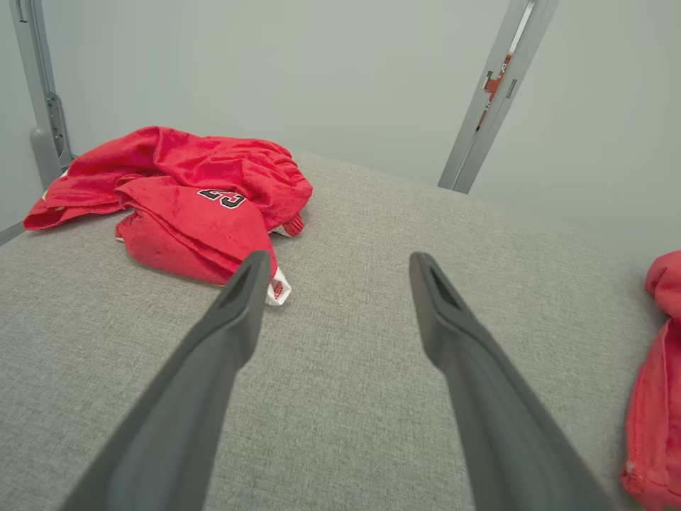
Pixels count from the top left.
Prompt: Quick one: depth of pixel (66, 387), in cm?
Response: Depth: 17.7 cm.

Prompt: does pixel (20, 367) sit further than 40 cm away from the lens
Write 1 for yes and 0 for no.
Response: 0

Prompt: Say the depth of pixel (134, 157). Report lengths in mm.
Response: Its depth is about 303 mm.

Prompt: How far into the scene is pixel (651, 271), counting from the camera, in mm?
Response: 347 mm.

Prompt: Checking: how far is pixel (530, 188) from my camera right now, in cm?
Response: Around 76.3 cm.

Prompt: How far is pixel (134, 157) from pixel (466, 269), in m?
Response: ~0.318 m

